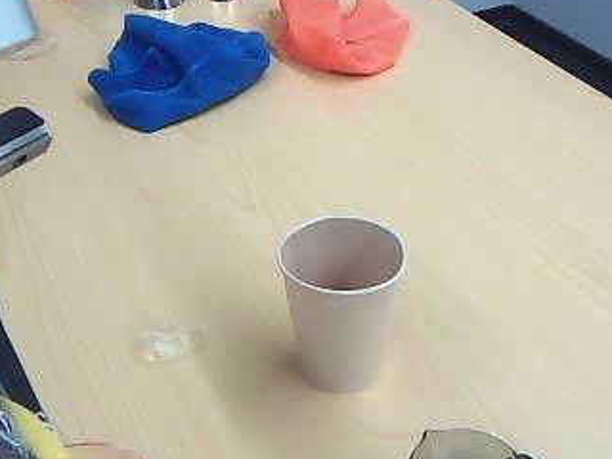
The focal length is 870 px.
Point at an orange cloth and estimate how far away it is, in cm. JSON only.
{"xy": [360, 39], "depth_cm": 90.4}
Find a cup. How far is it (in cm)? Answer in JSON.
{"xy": [339, 262], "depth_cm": 55.1}
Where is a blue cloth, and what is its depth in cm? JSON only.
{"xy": [169, 71], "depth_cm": 85.0}
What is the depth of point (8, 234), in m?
0.686
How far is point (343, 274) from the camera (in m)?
0.555
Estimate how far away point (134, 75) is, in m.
0.851
